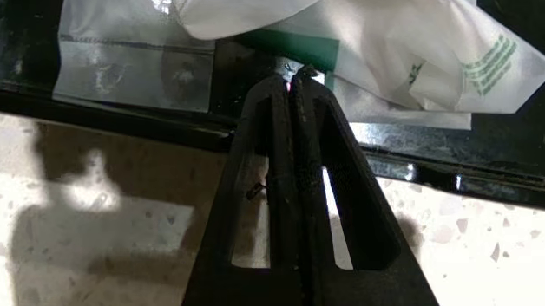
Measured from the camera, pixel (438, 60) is 5.0 inches away.
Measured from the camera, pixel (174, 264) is 6.3 inches away.
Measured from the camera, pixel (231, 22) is 5.0 inches away.
